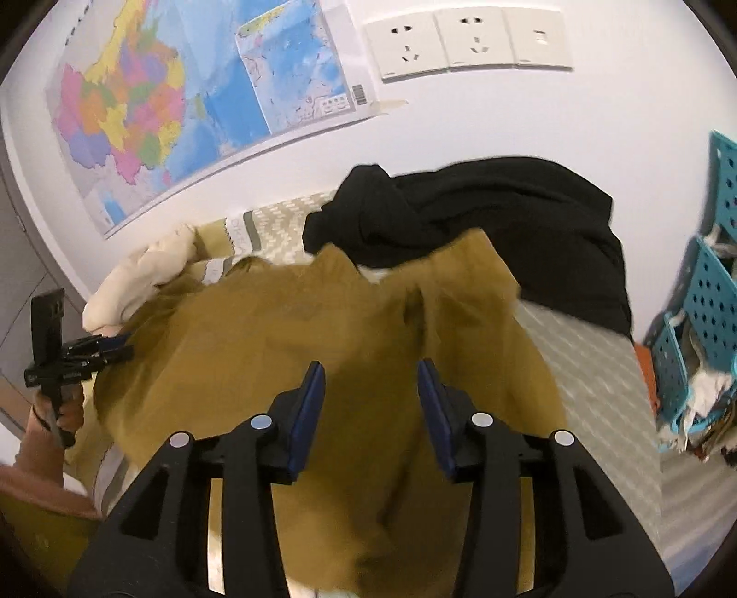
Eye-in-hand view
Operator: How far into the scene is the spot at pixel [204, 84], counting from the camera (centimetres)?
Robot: roughly 30 centimetres
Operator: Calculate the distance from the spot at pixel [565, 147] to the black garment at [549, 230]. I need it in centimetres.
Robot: roughly 17 centimetres
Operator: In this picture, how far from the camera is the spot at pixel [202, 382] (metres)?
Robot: roughly 0.18 metres
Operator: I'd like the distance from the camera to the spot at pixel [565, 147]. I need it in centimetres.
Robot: roughly 27 centimetres
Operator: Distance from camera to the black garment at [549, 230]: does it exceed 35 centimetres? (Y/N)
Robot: N
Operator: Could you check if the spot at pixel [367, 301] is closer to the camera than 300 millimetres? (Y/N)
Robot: Y
